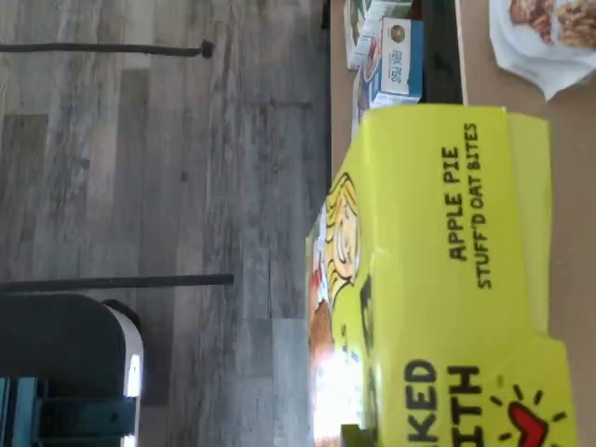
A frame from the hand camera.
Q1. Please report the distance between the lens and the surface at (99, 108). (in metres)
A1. around 1.072 metres

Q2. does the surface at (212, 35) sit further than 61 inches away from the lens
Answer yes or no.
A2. no

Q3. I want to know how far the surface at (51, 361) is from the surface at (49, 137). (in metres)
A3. around 0.570 metres

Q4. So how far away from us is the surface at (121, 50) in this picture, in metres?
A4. around 1.108 metres

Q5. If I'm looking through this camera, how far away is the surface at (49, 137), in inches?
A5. around 41.4 inches

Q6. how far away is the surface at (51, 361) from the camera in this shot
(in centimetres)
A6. around 62.2 centimetres

